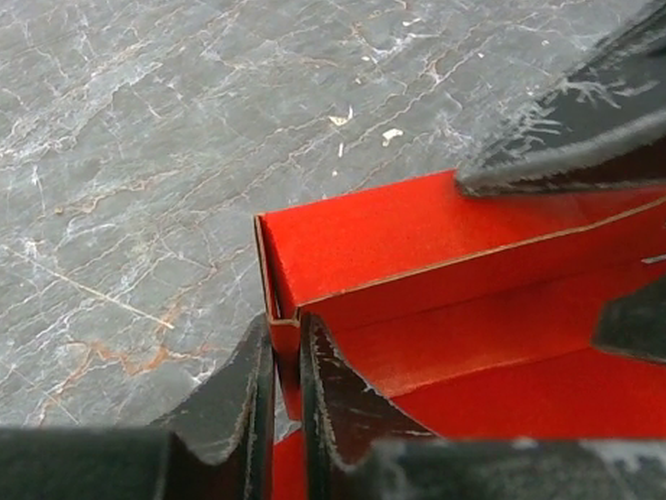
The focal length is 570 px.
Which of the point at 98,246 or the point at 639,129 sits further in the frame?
the point at 98,246

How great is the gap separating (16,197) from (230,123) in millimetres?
103

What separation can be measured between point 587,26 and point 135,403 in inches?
10.18

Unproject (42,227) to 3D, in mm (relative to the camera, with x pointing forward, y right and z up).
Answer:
(237, -126, 10)

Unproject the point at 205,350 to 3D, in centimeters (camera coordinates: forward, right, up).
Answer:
(20.0, -4.6, -3.6)

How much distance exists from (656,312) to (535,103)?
70 millimetres

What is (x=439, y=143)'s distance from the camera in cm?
24.2

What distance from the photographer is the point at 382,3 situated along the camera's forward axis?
0.975 feet

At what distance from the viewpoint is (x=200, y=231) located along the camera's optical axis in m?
0.228

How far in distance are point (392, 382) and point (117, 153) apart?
0.167 meters

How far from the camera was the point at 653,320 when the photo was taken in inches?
5.60

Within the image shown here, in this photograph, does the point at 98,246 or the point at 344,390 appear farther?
the point at 98,246

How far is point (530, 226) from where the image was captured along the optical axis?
141mm

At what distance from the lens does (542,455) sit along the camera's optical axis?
34 mm

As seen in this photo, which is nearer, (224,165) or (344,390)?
(344,390)

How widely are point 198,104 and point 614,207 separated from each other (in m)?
0.192

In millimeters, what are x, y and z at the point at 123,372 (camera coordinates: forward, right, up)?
(198, -75, -44)

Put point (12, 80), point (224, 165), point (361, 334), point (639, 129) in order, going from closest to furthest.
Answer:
point (639, 129) < point (361, 334) < point (224, 165) < point (12, 80)

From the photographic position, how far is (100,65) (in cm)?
29.2

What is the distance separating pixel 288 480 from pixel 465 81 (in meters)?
0.188

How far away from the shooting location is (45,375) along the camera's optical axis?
0.200m

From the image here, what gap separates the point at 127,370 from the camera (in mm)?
198

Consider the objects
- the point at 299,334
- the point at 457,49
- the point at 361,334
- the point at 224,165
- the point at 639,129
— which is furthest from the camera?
the point at 457,49
